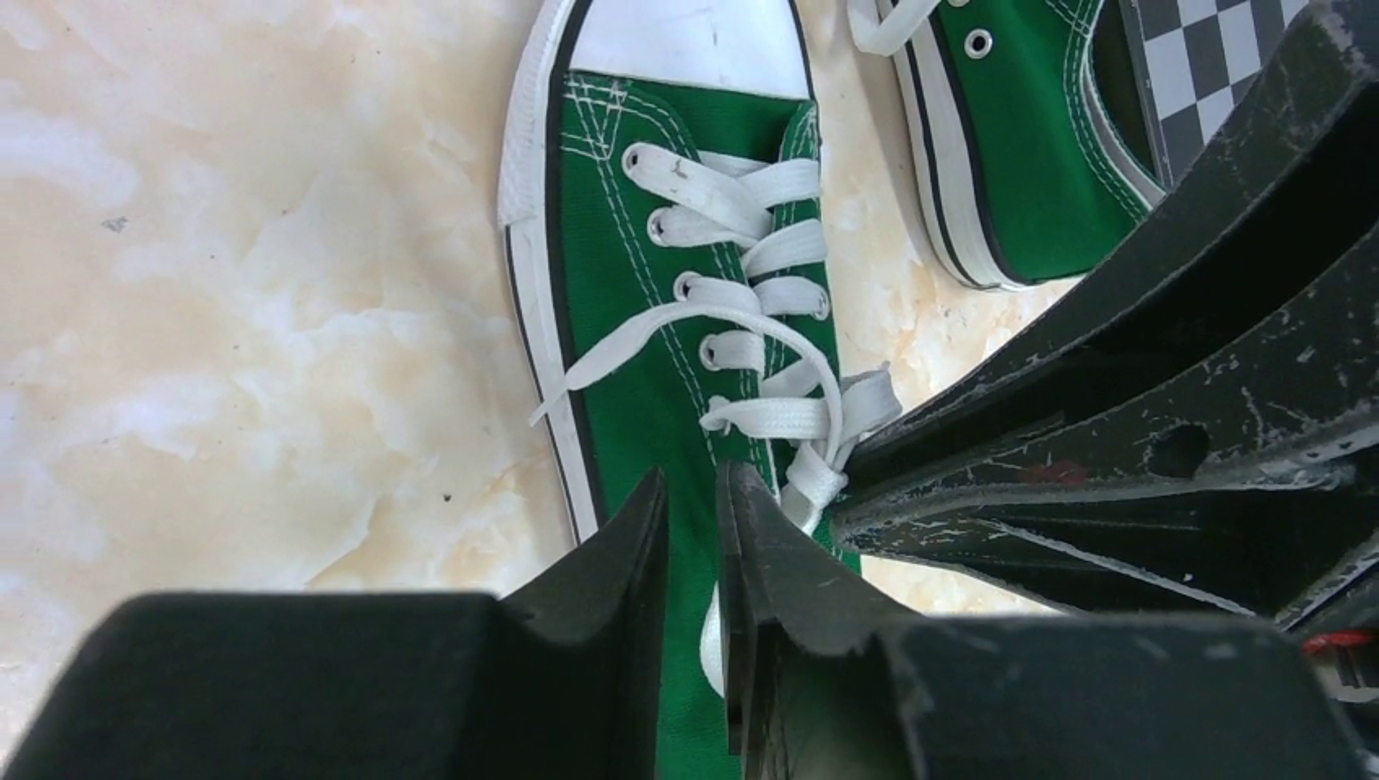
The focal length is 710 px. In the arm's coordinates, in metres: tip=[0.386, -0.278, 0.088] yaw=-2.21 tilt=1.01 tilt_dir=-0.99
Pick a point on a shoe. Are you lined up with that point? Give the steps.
Shoe: pixel (657, 179)
Spot straight below the gripper: (588, 465)
Gap right in the picture ≈ -0.003 m
Gap up in the picture ≈ 0.070 m
Picture right, in the arm's axes = (cos(yaw), sin(yaw)) = (cos(-2.21), sin(-2.21)) = (-0.597, -0.803)
Picture up, in the arm's axes = (-sin(yaw), cos(yaw)) = (0.803, -0.597)
Move = gap right · picture right + gap up · picture up = -0.003 · (-0.597, -0.803) + 0.070 · (0.803, -0.597) = (0.058, -0.039) m
New position = tip + move = (0.386, -0.278) + (0.058, -0.039) = (0.444, -0.317) m
Length of the move = √(0.058² + (-0.039)²) = 0.070 m
Lined up (within 0.02 m)? 0.070 ≥ 0.02, so no
